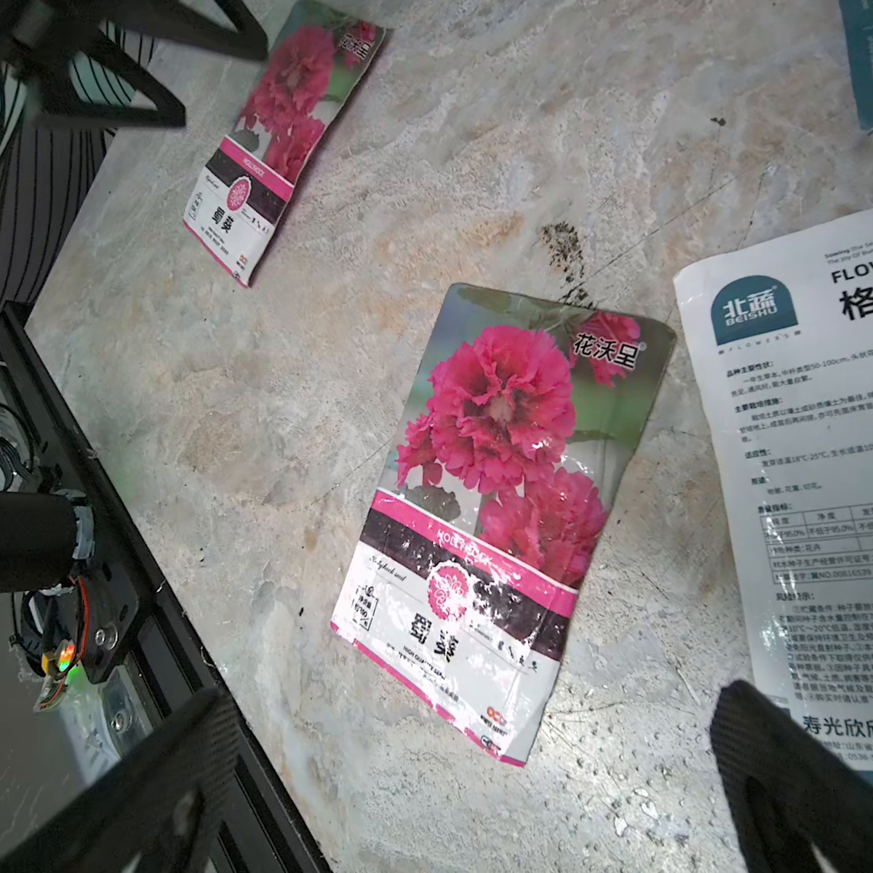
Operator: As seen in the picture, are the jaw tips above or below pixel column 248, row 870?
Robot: In the picture, the jaw tips are above pixel column 248, row 870.
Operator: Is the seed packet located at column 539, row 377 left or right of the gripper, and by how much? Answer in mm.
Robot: Approximately 32 millimeters right.
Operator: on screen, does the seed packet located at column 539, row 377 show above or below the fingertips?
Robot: The seed packet located at column 539, row 377 appears above the fingertips in the camera image.
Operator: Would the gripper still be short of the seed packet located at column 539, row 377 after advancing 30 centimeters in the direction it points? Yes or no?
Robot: no
